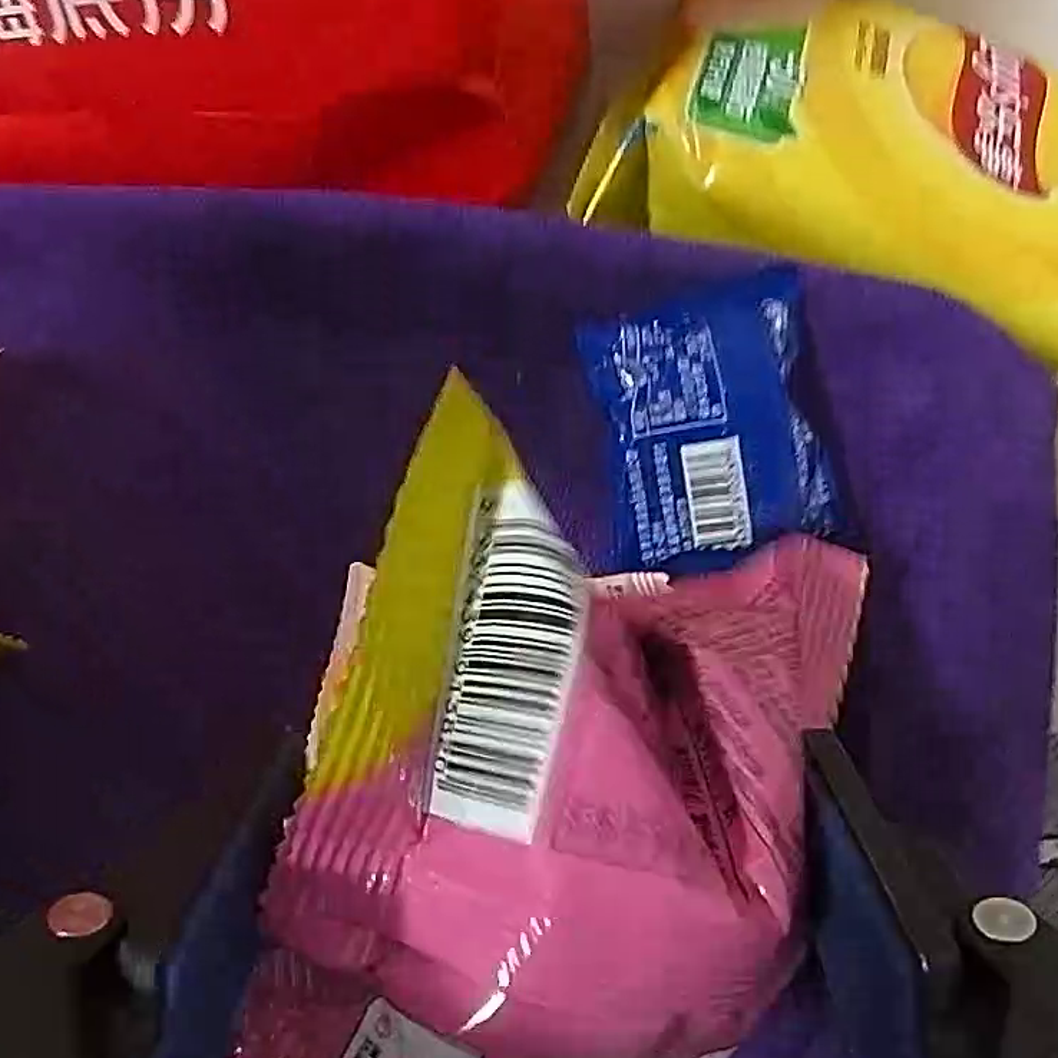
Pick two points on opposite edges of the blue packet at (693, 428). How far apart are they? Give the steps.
Actual span ≈ 4.0 cm
Endpoints: (611, 444), (797, 408)
Apparent span = √((797 - 611)² + (444 - 408)²) = 189 px
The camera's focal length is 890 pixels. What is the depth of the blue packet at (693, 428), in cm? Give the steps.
Distance from the camera = focal length × actual span / apparent span = 890 × 4.0 / 189 = 18.8 cm
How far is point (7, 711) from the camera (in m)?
0.174
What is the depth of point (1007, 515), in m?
0.165
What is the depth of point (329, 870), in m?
0.092
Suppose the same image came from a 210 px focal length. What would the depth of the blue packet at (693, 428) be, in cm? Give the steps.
Distance from the camera = focal length × actual span / apparent span = 210 × 4.0 / 189 = 4.4 cm
